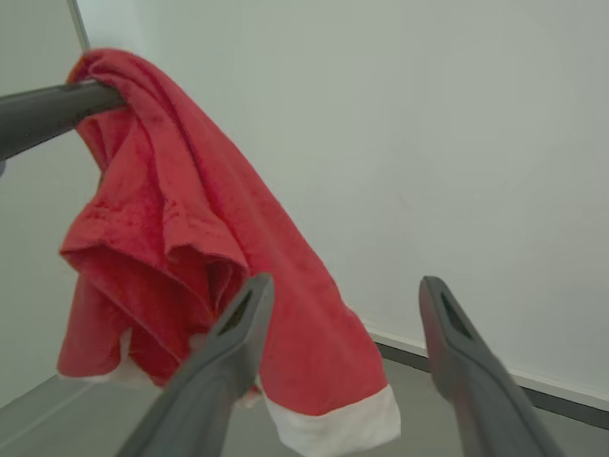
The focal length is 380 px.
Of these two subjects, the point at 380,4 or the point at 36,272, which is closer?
the point at 380,4

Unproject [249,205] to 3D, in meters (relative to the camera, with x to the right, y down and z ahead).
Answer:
(-0.024, -0.010, 0.166)

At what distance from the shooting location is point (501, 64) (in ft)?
1.492

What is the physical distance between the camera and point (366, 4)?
0.532 m

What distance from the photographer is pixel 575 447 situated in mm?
498

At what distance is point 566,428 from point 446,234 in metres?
0.387

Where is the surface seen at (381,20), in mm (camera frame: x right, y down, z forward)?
(105, -287, 528)

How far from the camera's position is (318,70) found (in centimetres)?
61.5

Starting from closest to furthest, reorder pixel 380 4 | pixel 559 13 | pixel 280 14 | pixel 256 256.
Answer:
1. pixel 256 256
2. pixel 559 13
3. pixel 380 4
4. pixel 280 14

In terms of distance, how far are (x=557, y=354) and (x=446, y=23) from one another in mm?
520

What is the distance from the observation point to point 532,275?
20.42 inches

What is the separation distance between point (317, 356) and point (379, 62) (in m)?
0.503

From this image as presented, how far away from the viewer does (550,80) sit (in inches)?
16.84

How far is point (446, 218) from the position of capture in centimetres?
57.2

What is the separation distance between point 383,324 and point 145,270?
0.650 meters

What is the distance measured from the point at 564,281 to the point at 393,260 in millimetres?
275

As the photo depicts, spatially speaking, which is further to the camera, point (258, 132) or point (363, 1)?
point (258, 132)

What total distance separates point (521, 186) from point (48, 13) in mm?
880

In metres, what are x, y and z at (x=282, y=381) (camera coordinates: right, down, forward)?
(-0.010, 0.066, 0.156)

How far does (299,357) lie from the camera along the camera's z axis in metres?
0.156

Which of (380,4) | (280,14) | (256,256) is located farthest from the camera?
(280,14)

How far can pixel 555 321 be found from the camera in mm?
520

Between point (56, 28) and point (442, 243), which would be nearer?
point (442, 243)
